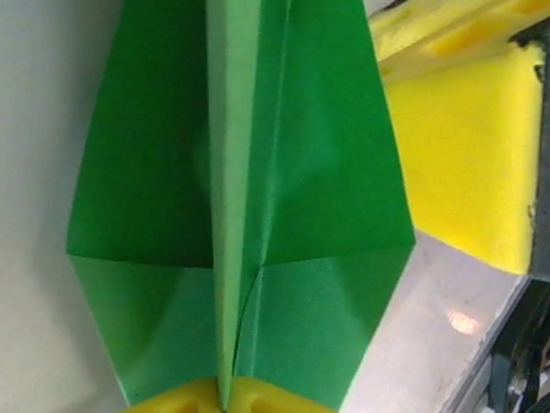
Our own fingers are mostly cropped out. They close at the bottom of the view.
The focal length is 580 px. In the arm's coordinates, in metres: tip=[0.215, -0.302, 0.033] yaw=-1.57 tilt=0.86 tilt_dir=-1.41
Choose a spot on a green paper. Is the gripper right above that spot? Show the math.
Green paper: at (288, 281)
Spot straight below the gripper: (186, 386)
Gap right in the picture ≈ 0.017 m
Gap up in the picture ≈ 0.016 m
Picture right, in the arm's axes = (cos(yaw), sin(yaw)) = (cos(-1.57), sin(-1.57)) = (0.001, -1.000)
Picture up, in the arm's axes = (-sin(yaw), cos(yaw)) = (1.000, 0.001)
Move = gap right · picture right + gap up · picture up = 0.017 · (0.001, -1.000) + 0.016 · (1.000, 0.001) = (0.016, -0.017) m
Target = tip + move = (0.215, -0.302) + (0.016, -0.017) = (0.231, -0.319) m
Length of the move = √(0.016² + (-0.017)²) = 0.023 m
Lined up (within 0.02 m)? 0.023 ≥ 0.02, so no
